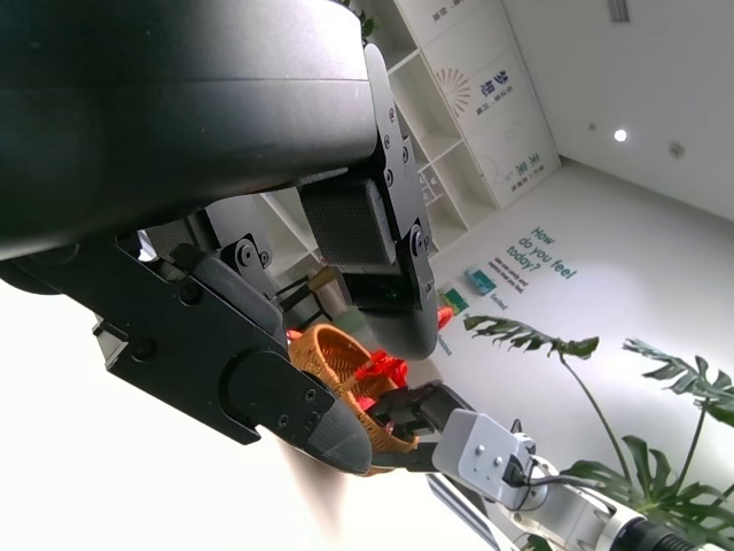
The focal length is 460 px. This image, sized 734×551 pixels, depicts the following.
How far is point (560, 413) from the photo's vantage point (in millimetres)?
2795

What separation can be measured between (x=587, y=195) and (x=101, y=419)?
4.18m

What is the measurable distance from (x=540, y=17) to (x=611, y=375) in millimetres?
2689

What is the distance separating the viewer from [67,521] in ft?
0.73

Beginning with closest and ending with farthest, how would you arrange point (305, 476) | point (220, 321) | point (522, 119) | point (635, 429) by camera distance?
point (220, 321) < point (305, 476) < point (635, 429) < point (522, 119)

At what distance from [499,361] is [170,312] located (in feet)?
11.01

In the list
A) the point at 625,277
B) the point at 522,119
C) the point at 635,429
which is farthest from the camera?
the point at 522,119

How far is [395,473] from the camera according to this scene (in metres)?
0.73

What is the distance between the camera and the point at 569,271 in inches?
136.33

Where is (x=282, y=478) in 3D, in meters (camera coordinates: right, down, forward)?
(-0.085, 0.191, 0.426)

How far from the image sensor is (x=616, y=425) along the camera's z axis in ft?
8.51

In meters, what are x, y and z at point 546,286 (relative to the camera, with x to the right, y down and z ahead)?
(1.329, 0.084, 3.483)

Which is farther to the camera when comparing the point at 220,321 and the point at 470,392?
the point at 470,392

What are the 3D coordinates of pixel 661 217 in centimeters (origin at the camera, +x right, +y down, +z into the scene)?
(215.1, -43.3, 336.9)

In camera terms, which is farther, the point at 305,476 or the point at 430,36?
the point at 430,36

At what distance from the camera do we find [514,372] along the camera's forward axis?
3.12 m

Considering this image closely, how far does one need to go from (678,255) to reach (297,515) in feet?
11.45

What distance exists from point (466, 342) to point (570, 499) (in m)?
3.18

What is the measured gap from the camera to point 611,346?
291.9cm

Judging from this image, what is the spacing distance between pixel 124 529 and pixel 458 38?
165.75 inches

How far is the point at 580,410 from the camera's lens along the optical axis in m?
2.75

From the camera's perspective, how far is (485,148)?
4.17 meters

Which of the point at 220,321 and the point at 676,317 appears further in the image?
the point at 676,317
